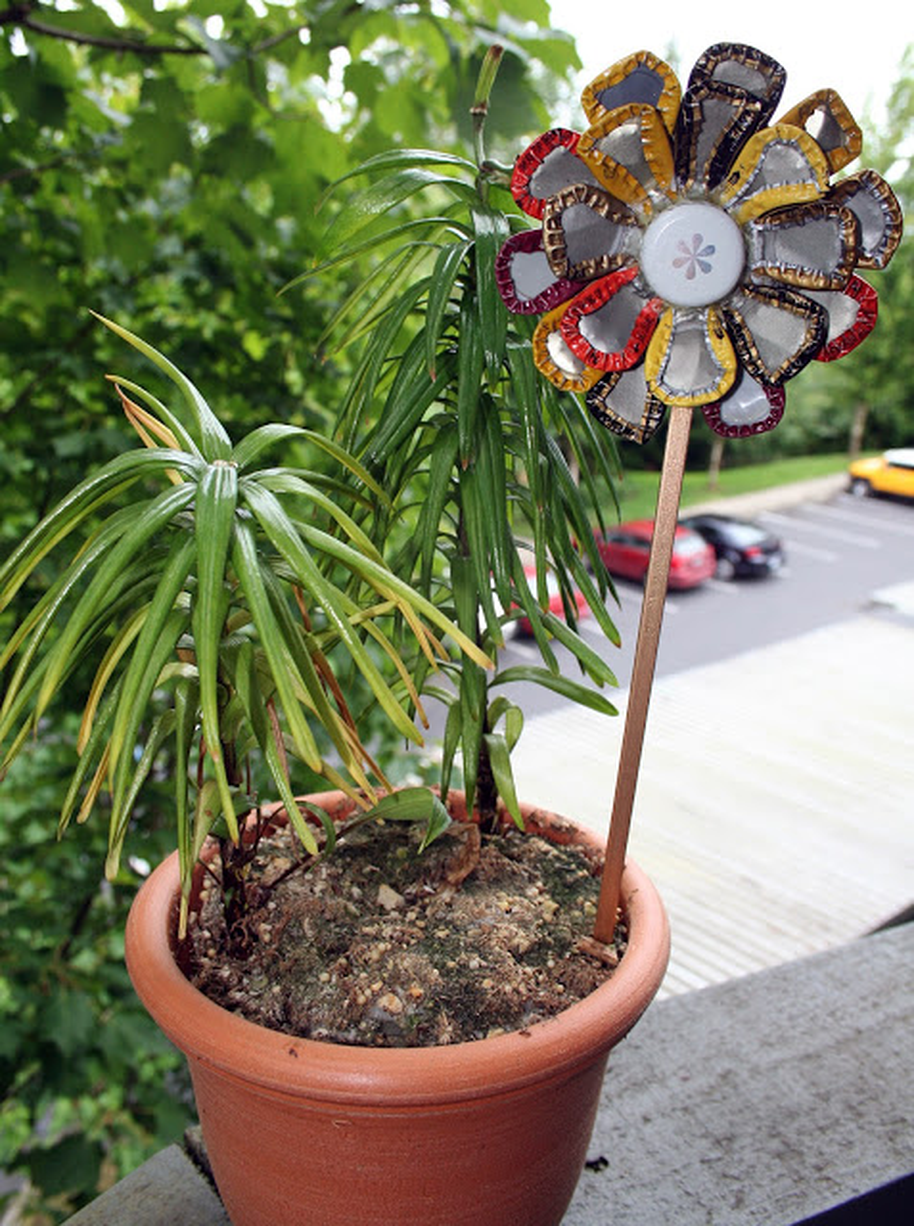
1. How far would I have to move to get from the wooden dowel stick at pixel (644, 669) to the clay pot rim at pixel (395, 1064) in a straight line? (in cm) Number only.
14.4
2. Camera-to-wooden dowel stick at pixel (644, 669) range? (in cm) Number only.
46.8
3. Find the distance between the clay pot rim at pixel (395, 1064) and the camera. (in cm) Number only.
41.8
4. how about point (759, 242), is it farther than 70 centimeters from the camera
no
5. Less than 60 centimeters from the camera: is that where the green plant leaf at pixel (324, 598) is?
yes
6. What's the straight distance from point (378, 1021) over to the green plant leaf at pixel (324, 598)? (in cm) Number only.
14.5
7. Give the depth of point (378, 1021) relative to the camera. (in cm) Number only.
45.3
